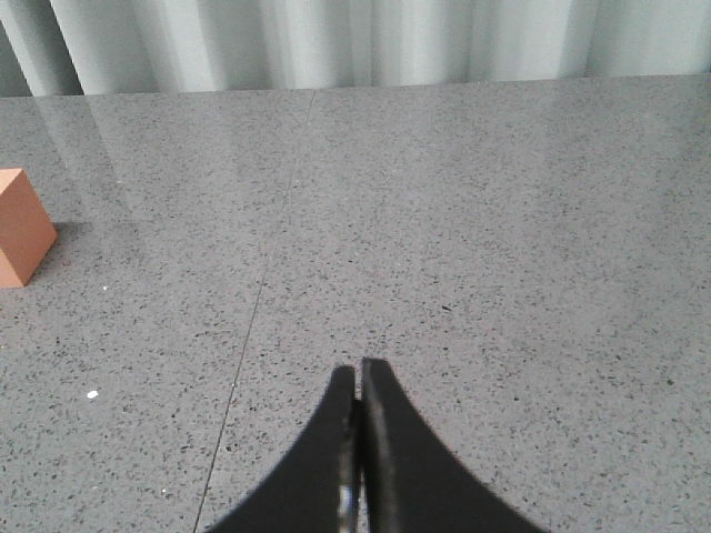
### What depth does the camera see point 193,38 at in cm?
around 60.8 cm

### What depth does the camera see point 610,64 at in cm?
around 63.1 cm

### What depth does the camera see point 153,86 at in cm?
around 68.4 cm

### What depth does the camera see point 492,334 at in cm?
around 32.9 cm

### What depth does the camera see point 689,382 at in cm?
around 29.5 cm

